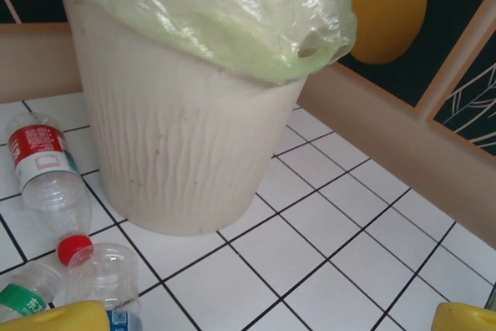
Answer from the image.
If objects were handed over in order from the top of the image to the bottom, which of the red-labelled bottle at (42, 162) or the green-labelled bottle at (25, 300) would be handed over last?
Answer:
The green-labelled bottle
For a loop over y counting up from 0 in top-left-origin pixel coordinates, which is reached first, the red-labelled bottle at (42, 162) or the green-labelled bottle at (25, 300)?
Answer:
The red-labelled bottle
Which way does the green-labelled bottle at (25, 300) travel if it's shoved inward, toward the photo's middle, left or right?
Answer:
Right
